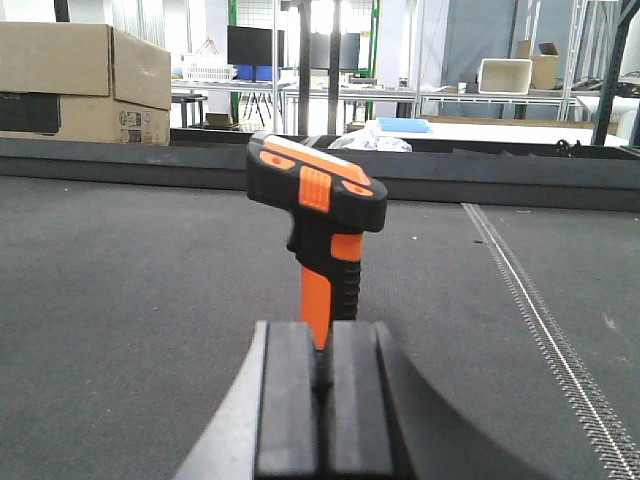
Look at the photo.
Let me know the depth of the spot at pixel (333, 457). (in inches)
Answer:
2.9 inches
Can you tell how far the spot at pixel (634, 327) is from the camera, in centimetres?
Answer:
48.7 centimetres
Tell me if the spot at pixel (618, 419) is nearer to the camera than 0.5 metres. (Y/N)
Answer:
Y
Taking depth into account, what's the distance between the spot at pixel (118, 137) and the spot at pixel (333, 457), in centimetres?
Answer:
104.8 centimetres
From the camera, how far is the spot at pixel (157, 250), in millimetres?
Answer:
658 millimetres
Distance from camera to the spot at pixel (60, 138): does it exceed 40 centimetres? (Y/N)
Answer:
Y
